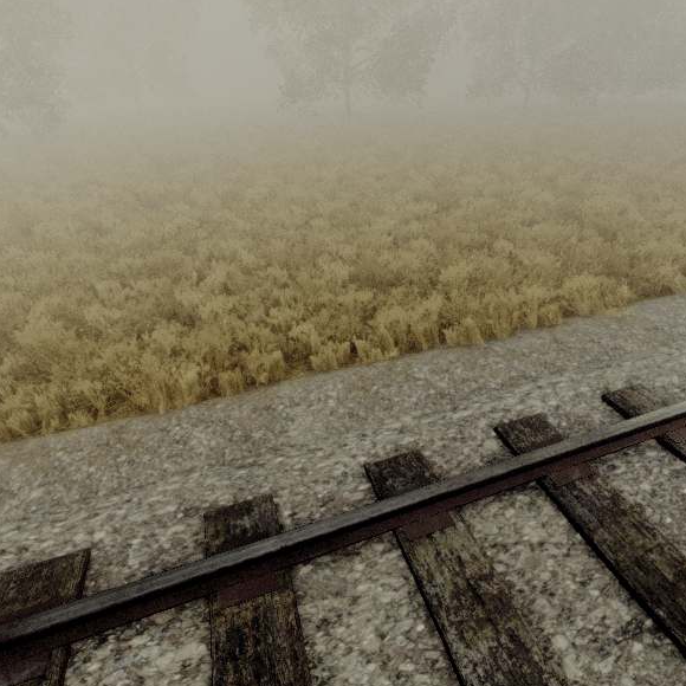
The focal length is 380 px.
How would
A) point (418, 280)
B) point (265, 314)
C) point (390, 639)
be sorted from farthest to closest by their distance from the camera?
point (418, 280)
point (265, 314)
point (390, 639)

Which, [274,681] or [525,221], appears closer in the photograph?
[274,681]

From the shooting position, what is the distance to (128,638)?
7.01ft

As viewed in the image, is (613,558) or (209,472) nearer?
(613,558)

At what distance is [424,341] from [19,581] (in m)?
4.35

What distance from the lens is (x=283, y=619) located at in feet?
7.01

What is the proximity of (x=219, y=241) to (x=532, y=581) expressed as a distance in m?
8.01

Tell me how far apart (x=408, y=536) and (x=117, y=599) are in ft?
5.71

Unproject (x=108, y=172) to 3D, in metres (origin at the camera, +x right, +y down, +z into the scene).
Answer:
(-8.83, -6.43, 14.68)

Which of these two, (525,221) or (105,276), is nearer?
(105,276)

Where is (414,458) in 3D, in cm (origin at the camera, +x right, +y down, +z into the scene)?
(58, 93, 303)

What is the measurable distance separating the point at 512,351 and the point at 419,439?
6.55ft

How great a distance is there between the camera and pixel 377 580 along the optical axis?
2342 mm

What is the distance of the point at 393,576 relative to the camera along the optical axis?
7.72ft

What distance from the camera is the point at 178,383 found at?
4.16 m

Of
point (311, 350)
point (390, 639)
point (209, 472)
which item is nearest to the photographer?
point (390, 639)

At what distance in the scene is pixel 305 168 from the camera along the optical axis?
14.3m

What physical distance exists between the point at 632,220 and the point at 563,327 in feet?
18.7

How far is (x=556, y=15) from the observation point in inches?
1186

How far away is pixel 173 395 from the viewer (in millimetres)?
4153

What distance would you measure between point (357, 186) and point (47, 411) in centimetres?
1082

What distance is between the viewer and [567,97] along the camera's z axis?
3023 cm

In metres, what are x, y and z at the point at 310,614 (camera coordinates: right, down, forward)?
(-0.19, 1.60, 2.20)
